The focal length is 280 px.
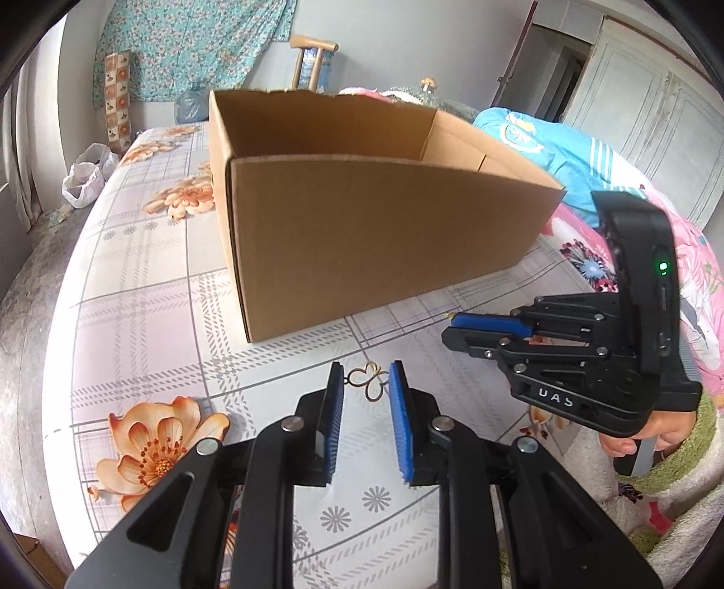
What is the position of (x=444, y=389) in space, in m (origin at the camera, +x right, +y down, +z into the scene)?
(0.053, 0.055, 0.171)

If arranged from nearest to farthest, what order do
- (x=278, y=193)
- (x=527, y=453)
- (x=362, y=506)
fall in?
(x=527, y=453)
(x=278, y=193)
(x=362, y=506)

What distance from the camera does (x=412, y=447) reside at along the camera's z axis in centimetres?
7.3

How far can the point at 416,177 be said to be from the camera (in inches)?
4.47

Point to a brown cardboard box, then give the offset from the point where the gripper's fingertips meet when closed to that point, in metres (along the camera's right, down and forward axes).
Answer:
(375, 235), offset (0.007, -0.069, 0.005)

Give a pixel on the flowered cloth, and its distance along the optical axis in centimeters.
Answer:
(135, 317), 14.4 centimeters

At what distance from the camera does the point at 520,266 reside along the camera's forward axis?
293mm

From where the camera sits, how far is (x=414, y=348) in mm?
187

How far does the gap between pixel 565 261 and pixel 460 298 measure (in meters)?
0.21

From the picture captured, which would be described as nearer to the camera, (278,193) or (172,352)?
(278,193)

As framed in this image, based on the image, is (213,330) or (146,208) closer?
(213,330)

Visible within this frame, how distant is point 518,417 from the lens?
16.7cm

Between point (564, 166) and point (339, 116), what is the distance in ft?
1.96

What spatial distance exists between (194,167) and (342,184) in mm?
313

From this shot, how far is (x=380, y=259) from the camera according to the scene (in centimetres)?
15.4

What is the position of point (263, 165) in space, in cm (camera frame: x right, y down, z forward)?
(-3.3, -4.6, 8.0)

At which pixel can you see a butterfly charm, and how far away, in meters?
[369, 380], 0.164 meters

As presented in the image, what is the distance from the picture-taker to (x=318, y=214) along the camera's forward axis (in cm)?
10.8

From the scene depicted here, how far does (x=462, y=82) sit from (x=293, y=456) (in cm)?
277.1

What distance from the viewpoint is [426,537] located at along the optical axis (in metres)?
0.11
